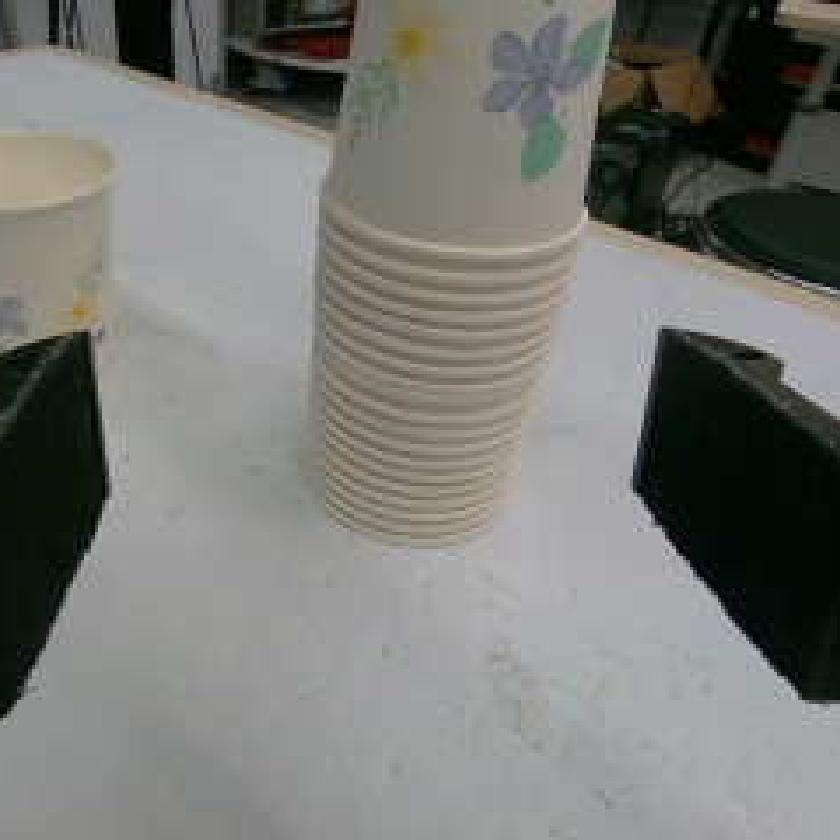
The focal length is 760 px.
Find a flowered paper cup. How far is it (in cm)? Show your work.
Pixel: (456, 173)
Endpoints: (343, 97), (592, 134)
Span in pixels = √((592 − 343)² + (134 − 97)²) = 252 px
Real span ≈ 5.9 cm
Depth = focal length × real span ÷ span in pixels = 760 × 5.9 ÷ 252 = 17.8 cm
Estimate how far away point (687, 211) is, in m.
2.10
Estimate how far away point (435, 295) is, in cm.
18.7
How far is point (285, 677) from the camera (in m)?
0.20
